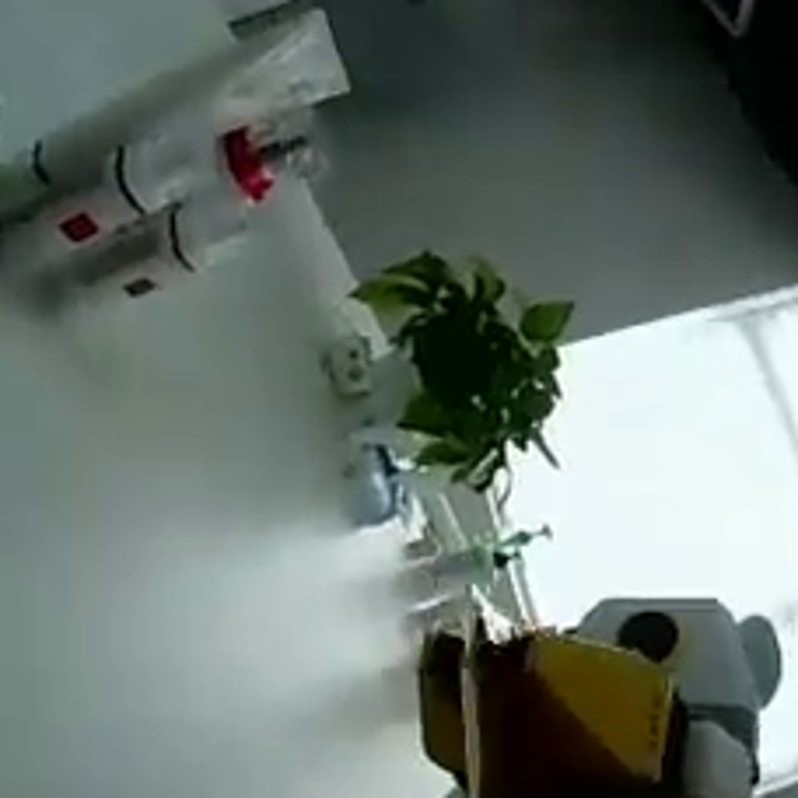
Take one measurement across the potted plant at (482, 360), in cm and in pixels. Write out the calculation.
True size ~ 30.5 cm
Endpoints: (452, 266), (512, 450)
Size in pixels = sqrt((512 - 452)**2 + (450 - 266)**2) = 194 px
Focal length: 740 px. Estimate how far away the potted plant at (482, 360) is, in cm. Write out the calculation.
Depth = focal length * true size / size in pixels = 740 * 30.5 / 194 = 116.3 cm
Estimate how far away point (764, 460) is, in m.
2.499
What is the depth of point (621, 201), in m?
2.704
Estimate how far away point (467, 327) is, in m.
1.095
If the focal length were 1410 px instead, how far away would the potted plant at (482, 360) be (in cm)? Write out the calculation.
Depth = focal length * true size / size in pixels = 1410 * 30.5 / 194 = 221.7 cm
